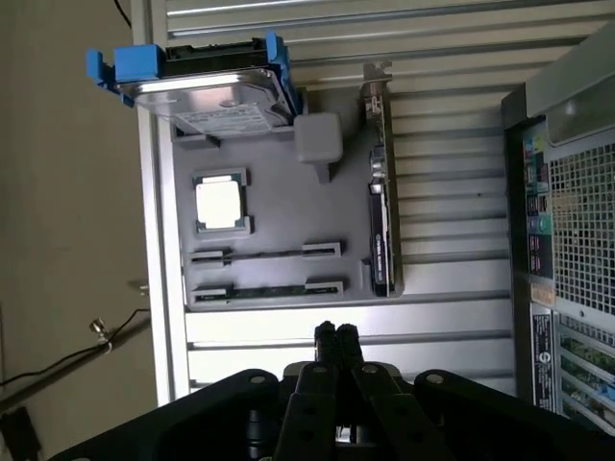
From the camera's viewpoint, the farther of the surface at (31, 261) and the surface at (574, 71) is the surface at (31, 261).
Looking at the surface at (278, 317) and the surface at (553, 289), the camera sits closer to the surface at (553, 289).
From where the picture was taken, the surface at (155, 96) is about 241 mm away.
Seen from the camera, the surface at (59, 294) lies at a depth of 1298 mm.
